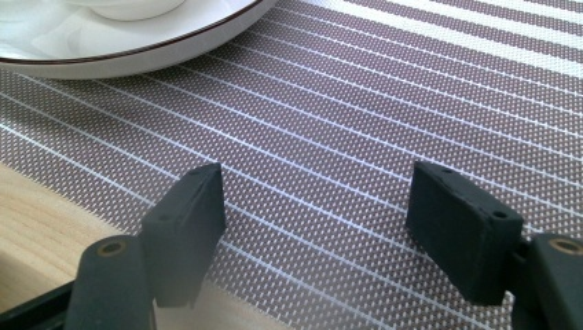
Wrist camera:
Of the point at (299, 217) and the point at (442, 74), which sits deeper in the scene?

It would be the point at (442, 74).

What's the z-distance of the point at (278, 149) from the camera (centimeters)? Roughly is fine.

The depth is 12cm.

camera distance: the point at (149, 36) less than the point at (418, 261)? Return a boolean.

False

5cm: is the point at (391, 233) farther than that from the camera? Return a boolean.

True

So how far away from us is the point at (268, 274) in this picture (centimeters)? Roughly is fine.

Around 10cm.

